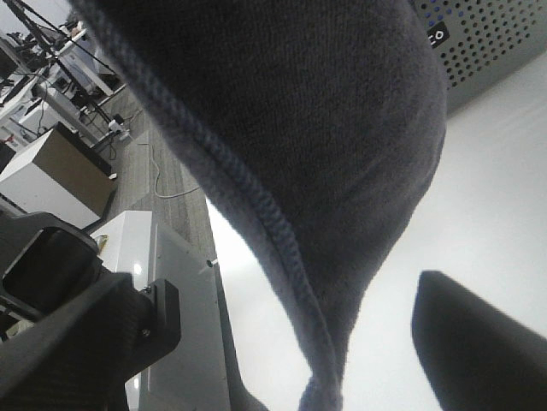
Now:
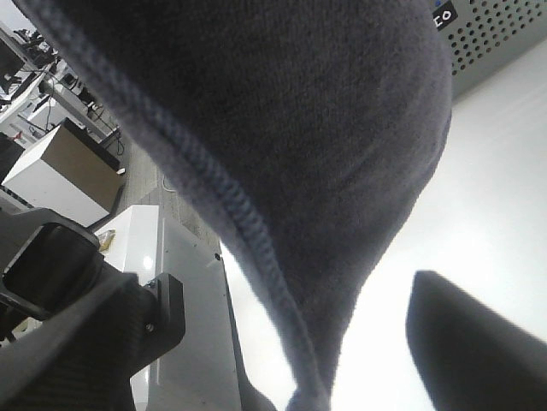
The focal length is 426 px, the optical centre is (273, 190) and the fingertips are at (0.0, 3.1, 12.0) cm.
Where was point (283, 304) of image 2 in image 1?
[306, 301]
